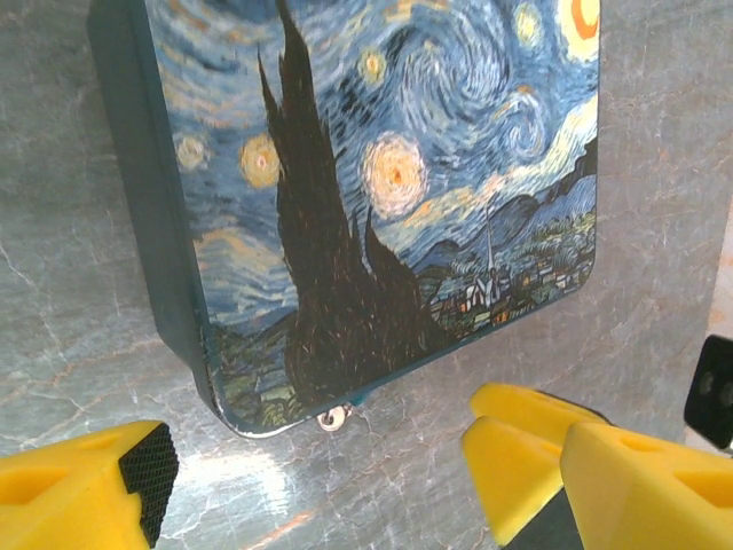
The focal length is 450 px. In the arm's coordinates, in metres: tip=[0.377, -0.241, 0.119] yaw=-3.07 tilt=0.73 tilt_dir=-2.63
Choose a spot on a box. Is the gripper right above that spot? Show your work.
Box: at (389, 172)
Going straight down, the gripper lands at: (294, 395)
Gap right in the picture ~ 0.032 m
Gap up in the picture ~ 0.057 m
Picture right, in the arm's axes = (cos(yaw), sin(yaw)) = (cos(-3.07), sin(-3.07)) = (-0.997, -0.072)
Picture up, in the arm's axes = (-sin(yaw), cos(yaw)) = (0.072, -0.997)
Move = gap right * picture right + gap up * picture up = 0.032 * (-0.997, -0.072) + 0.057 * (0.072, -0.997) = (-0.028, -0.059) m
New position = tip + move = (0.377, -0.241) + (-0.028, -0.059) = (0.349, -0.300) m
Length of the move = sqrt((-0.028)**2 + (-0.059)**2) = 0.065 m
Lined up (within 0.02 m)? 0.065 >= 0.02, so no
